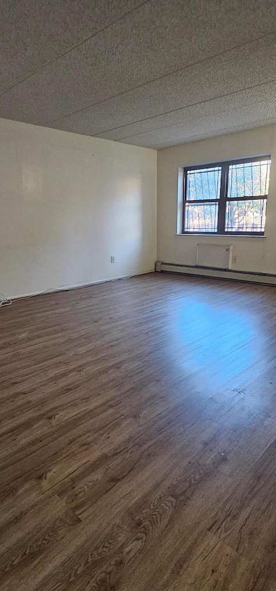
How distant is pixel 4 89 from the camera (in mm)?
3398

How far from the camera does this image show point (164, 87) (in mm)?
3487

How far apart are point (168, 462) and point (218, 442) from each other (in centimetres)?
32

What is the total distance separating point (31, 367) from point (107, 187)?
4111 mm

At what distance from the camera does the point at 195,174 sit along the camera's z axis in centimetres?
636

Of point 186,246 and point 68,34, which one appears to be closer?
point 68,34

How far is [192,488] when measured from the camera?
4.64 feet

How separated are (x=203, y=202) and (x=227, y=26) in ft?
13.0

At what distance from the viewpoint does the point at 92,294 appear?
16.8 feet

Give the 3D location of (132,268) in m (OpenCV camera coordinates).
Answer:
(-0.12, -0.54, 6.64)

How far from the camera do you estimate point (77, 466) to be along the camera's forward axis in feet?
5.06

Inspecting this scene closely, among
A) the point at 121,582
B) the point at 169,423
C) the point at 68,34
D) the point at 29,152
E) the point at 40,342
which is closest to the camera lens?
the point at 121,582

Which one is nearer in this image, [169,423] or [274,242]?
[169,423]

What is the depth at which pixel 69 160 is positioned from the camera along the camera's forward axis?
5.22 m

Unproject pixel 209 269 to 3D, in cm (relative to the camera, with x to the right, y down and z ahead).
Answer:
(137, -48, 618)

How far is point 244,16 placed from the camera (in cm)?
227

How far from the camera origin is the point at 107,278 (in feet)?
20.2

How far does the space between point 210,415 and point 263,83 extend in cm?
345

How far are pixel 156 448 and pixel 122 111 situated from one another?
13.4 feet

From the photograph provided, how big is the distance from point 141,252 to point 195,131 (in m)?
2.47

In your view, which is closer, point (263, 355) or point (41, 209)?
point (263, 355)

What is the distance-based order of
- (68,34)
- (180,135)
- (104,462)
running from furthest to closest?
(180,135), (68,34), (104,462)

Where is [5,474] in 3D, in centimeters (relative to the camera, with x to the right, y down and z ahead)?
(-62, 84, 150)
